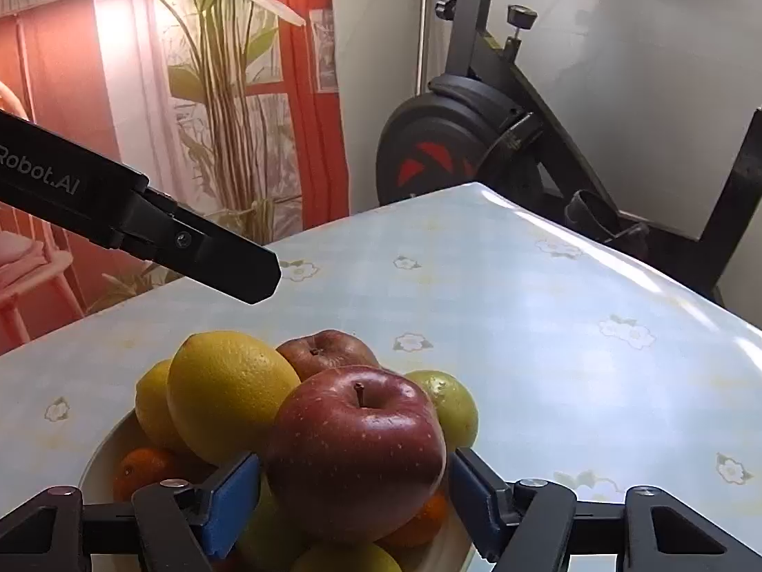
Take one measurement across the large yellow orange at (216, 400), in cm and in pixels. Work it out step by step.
True size ≈ 5.5 cm
Opposite edges: (187, 445), (257, 339)
Apparent size = √((257 - 187)² + (445 - 339)²) = 127 px
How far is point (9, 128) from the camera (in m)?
0.085
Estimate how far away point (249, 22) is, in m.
0.656
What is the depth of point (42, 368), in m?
0.356
